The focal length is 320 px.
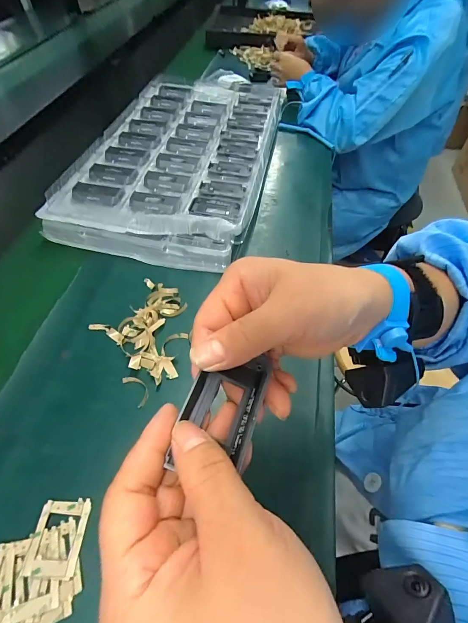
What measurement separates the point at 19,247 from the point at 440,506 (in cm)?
57.3

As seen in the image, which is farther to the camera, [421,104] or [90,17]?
[90,17]

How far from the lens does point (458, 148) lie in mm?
1946

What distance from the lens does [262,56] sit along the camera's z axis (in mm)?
1026

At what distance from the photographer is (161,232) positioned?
0.46 meters

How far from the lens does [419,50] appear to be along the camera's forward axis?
2.001 feet

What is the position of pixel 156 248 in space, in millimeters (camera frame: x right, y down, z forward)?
(-112, -91, 468)

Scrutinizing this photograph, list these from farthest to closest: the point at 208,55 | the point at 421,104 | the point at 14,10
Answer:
the point at 14,10 > the point at 208,55 > the point at 421,104

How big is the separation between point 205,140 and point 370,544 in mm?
649

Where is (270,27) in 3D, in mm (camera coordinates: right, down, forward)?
(124, -973, 1103)

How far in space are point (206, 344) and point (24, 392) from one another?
0.28 m

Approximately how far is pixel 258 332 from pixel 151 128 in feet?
2.09

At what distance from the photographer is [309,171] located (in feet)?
2.11

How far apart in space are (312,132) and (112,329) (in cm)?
61.7

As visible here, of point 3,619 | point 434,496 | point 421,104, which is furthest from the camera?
point 421,104

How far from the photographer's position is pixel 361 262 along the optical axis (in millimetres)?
1538

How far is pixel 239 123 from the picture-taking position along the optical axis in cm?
66.4

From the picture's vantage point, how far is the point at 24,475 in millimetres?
303

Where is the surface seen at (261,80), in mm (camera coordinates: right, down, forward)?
(78, -672, 938)

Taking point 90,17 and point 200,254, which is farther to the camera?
point 90,17

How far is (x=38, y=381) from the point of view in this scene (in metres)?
0.35

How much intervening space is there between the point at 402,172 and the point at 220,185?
0.60m

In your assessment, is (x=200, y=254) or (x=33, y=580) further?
(x=200, y=254)
